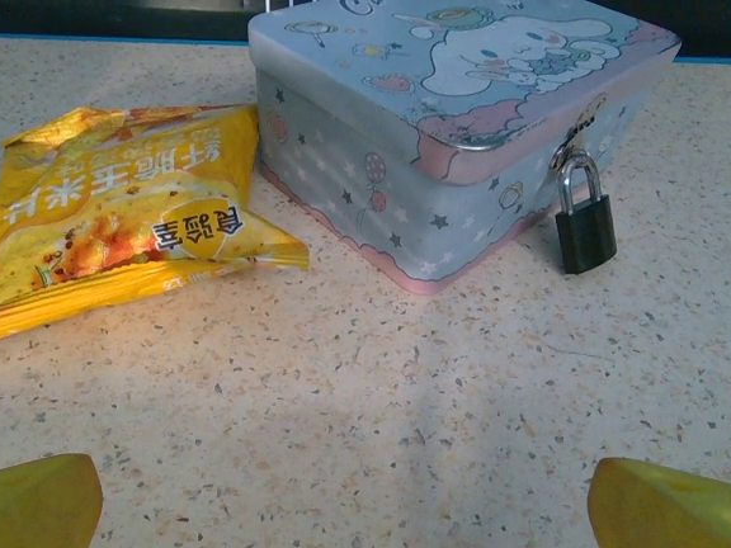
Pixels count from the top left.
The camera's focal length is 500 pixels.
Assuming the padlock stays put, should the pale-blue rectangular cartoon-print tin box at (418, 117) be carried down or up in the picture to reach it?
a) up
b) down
b
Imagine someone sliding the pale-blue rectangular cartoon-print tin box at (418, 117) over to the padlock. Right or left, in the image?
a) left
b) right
b
